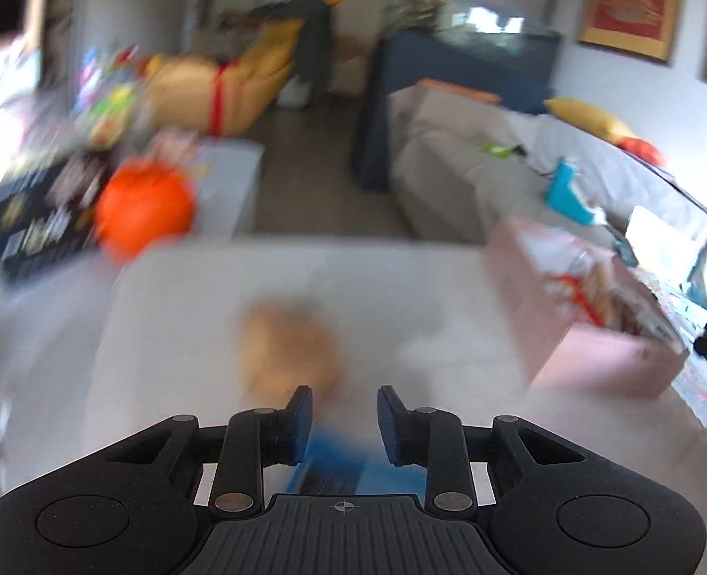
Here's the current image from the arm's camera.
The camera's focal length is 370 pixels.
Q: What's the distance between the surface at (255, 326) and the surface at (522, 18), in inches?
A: Straight line: 91.8 inches.
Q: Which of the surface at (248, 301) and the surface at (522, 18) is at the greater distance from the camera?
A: That's the surface at (522, 18).
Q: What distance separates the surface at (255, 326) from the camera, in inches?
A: It's roughly 8.9 inches from the lens.
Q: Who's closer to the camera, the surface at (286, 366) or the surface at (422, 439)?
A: The surface at (422, 439) is closer.
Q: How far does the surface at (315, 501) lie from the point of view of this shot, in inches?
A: 2.3 inches, roughly.
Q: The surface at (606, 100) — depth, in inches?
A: 52.3 inches, roughly.
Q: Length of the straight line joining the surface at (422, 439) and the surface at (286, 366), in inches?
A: Straight line: 5.1 inches.
